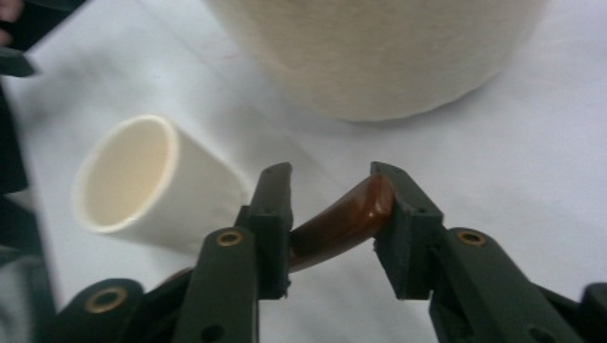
* **larger camera distance the surface at (557, 137) or the surface at (400, 69):** surface at (557, 137)
* **larger camera distance the surface at (289, 23) or the surface at (530, 97):** surface at (530, 97)
* **larger camera distance the surface at (80, 22) or the surface at (433, 95):** surface at (80, 22)
* **the surface at (56, 90) camera distance (cm):** 35.3
* **the surface at (433, 95) → the surface at (400, 69) length (cm):** 2.8
* **d(the surface at (557, 137), the surface at (530, 97)) (cm):** 2.6
